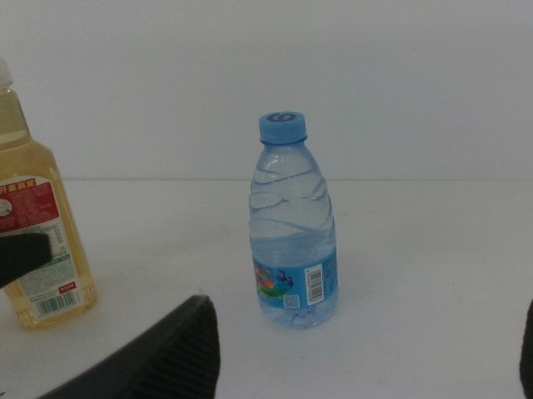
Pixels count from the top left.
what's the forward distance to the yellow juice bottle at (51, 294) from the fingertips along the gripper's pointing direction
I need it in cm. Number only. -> 24.1
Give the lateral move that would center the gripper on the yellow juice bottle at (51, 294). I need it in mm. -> left: 235
